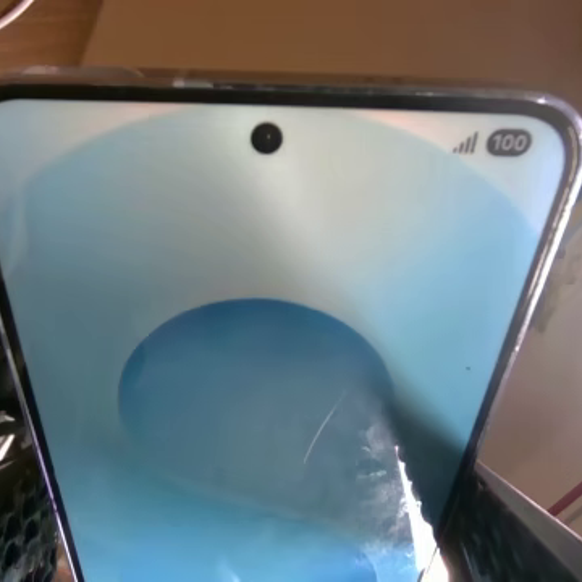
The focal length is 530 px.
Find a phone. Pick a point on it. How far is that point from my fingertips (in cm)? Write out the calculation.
Where the fingertips would meet: at (248, 477), depth: about 9.5 cm
Phone: at (269, 243), depth: about 6.8 cm
Ahead = object depth - fingertip depth = 6.8 - 9.5 = -2.7 cm
Right of the fingertips: about 0.3 cm
Down from the fingertips: about -4.0 cm
Distance = sqrt(ahead^2 + right^2 + down^2) = sqrt((-2.7)^2 + 0.3^2 + (-4.0)^2) = 4.8 cm
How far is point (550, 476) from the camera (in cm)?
268.6
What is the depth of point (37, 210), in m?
0.066
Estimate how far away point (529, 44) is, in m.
0.757
